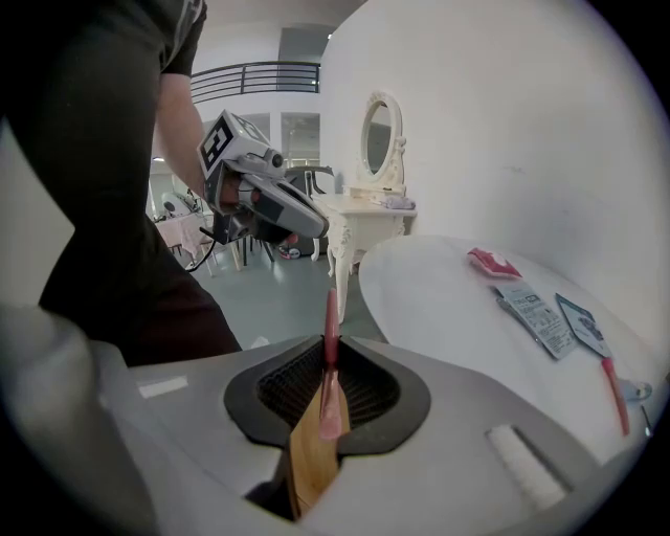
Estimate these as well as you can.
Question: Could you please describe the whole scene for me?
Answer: A wide-angle view looks past a gripper at a bright room with pale walls, where a person in dark clothes holds a handheld device with a black-and-white marker on it. To the right, a white table holds a few packets and a red-handled item. An ornate white dressing table with an oval mirror stands further back.

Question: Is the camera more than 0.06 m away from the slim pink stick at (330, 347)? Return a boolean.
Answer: True

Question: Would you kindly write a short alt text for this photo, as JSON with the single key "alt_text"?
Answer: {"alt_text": "Fisheye view from a gripper of a person holding a device beside a white table with packets"}

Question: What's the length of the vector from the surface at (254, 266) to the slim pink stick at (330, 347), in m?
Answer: My estimate is 1.972 m.

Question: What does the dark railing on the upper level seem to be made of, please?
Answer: Metal

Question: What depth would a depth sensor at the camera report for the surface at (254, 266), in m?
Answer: 1.819 m, roughly.

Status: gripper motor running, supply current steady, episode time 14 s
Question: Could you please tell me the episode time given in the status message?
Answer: 14 s

